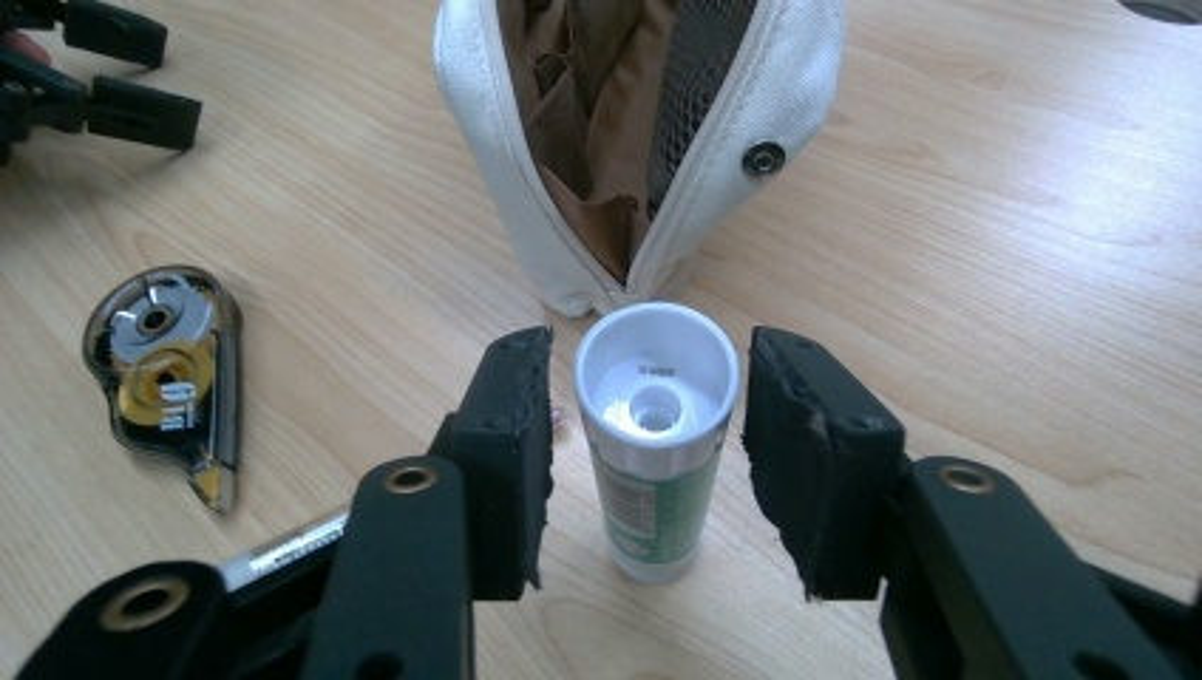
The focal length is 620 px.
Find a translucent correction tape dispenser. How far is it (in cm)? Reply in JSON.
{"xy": [160, 372], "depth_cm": 20.2}
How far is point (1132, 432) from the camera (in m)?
0.179
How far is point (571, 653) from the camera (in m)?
0.160
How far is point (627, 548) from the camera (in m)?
0.147
